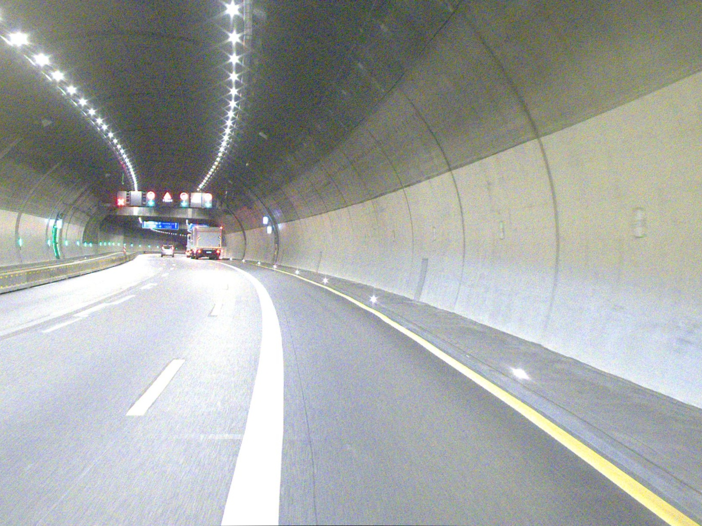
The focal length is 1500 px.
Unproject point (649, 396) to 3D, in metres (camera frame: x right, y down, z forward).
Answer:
(3.02, 1.35, 15.27)

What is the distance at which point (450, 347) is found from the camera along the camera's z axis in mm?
21881

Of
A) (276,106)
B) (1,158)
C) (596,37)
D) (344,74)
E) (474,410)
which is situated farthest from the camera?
(1,158)

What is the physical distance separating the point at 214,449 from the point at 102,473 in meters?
1.45

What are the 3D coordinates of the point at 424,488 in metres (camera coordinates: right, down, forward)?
(0.47, 1.43, 9.61)

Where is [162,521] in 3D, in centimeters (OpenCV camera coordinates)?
(-104, 141, 825)

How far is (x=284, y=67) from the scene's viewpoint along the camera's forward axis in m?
46.1

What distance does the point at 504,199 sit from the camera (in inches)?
1074

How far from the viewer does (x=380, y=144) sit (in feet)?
145

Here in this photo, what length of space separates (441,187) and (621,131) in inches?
749

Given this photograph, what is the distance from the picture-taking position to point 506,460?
10849mm

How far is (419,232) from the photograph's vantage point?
43.0 meters

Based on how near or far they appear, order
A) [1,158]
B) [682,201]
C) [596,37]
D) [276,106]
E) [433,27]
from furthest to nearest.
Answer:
[1,158]
[276,106]
[433,27]
[596,37]
[682,201]

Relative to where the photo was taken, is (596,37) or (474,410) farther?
(596,37)

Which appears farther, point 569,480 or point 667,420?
point 667,420

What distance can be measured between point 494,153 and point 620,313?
30.8ft

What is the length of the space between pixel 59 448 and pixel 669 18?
676 cm

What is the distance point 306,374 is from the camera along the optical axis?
17.3 meters

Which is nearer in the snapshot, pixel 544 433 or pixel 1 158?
pixel 544 433

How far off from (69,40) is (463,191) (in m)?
20.4

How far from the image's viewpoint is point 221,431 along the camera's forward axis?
1209 centimetres

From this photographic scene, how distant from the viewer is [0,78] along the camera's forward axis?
49.6 meters

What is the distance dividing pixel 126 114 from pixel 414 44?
166ft
